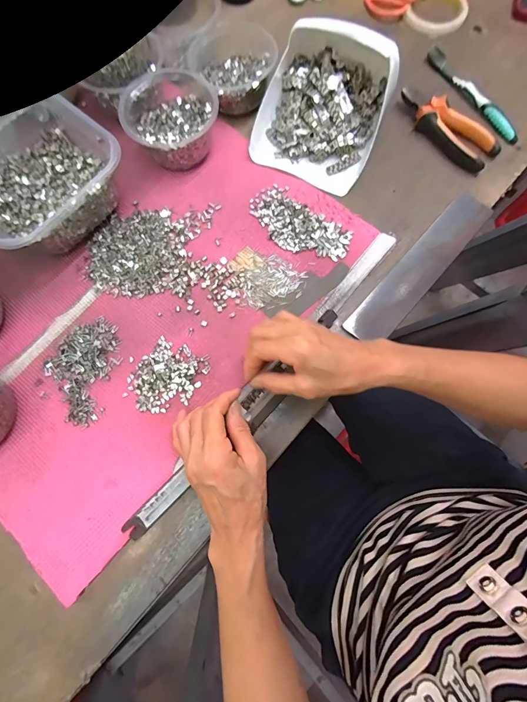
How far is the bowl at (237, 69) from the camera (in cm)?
46.1
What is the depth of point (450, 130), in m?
0.441
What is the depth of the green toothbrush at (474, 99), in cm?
47.0
